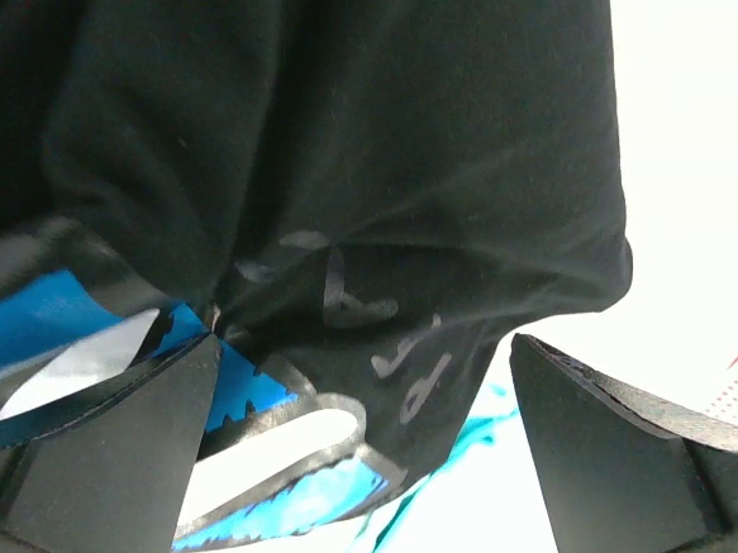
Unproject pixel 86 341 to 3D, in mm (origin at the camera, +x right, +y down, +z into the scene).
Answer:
(-73, 17, 127)

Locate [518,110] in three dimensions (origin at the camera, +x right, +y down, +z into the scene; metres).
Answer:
(0.047, -0.052, 0.158)

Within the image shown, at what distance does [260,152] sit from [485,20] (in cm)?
7.3

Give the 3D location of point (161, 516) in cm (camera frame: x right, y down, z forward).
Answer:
(-4.6, 5.3, 10.8)

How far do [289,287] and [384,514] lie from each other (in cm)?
26.2

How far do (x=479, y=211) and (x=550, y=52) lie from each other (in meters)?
0.053

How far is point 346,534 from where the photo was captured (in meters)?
0.350

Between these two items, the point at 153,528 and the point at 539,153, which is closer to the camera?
the point at 153,528

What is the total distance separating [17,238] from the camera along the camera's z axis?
11.5cm

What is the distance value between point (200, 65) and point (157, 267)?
5.2 centimetres

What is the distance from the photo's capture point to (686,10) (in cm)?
25.7

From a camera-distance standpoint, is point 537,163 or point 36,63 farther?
point 537,163

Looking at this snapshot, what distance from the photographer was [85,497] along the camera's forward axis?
8.0 centimetres

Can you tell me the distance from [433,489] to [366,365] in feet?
0.737

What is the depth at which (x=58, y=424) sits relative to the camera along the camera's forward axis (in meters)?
0.079

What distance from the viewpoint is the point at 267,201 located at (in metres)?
0.142

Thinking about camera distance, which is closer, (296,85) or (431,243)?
(296,85)

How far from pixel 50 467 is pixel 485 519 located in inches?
16.10

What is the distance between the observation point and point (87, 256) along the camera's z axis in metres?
0.121

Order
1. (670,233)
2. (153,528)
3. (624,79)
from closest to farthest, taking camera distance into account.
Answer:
(153,528)
(624,79)
(670,233)

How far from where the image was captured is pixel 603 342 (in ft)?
1.361

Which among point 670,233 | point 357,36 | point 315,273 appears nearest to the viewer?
point 357,36

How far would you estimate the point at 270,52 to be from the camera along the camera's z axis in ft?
0.408
